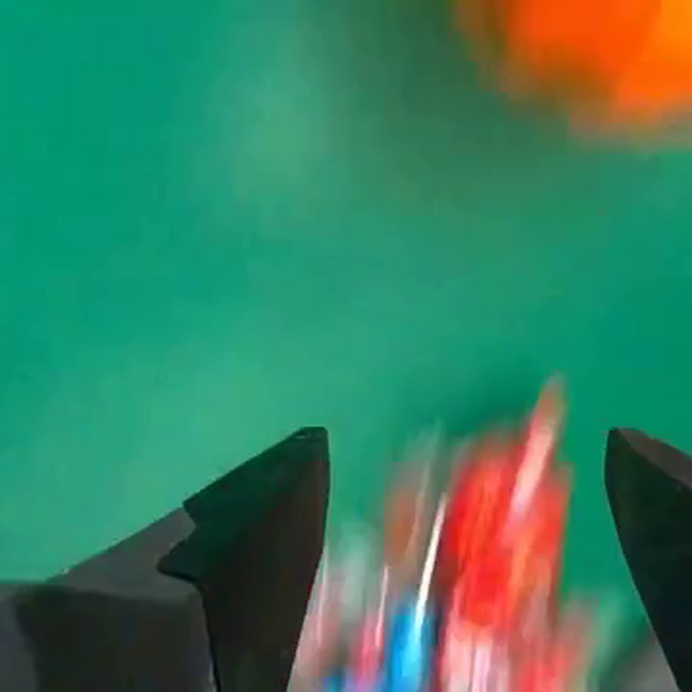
The axial distance from the jaws to the candy near (464, 560) is fourteen centimetres.
To bring the jaws onto the candy near (464, 560) vertically in the wrist view, the gripper should travel thirteen centimetres down.
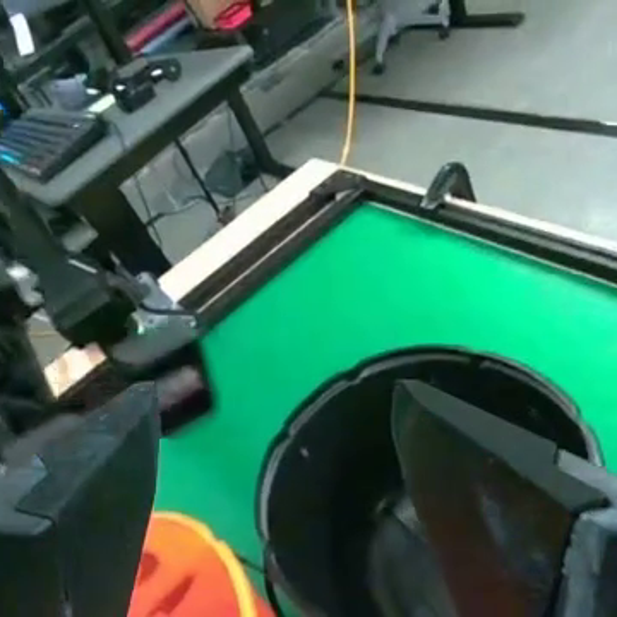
The axial distance from the jaws to the black bucket near (345, 470) is twenty-three centimetres.
To bring the jaws onto the black bucket near (345, 470) vertically in the wrist view, the gripper should travel eighteen centimetres down.
